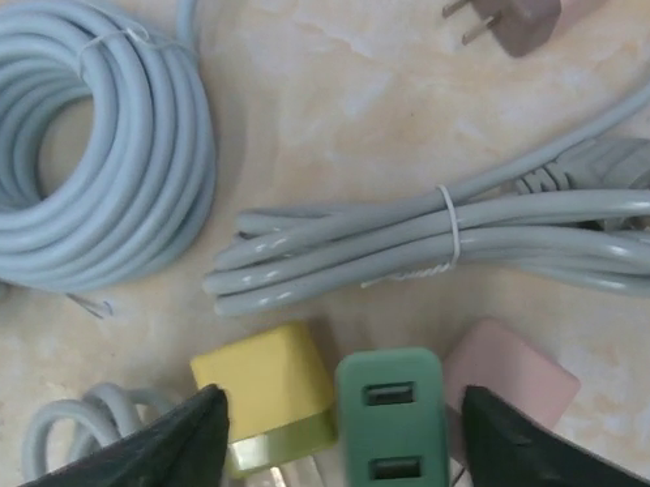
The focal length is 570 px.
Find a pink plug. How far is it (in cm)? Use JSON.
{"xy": [516, 380], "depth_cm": 18.5}
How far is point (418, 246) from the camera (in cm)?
17.7
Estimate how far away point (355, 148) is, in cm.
21.9
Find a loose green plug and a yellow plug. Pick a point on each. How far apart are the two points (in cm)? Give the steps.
Loose green plug: pixel (392, 428), depth ≈ 14.3 cm
Yellow plug: pixel (263, 389), depth ≈ 19.1 cm
Gap across the image ≈ 4.1 cm
Depth gap = 19.1 - 14.3 = 4.8 cm
Distance = sqrt(gap across the image^2 + depth gap^2) = sqrt(4.1^2 + 4.8^2) = 6.3 cm
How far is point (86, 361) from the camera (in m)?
0.225
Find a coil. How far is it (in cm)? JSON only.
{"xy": [65, 144], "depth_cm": 23.0}
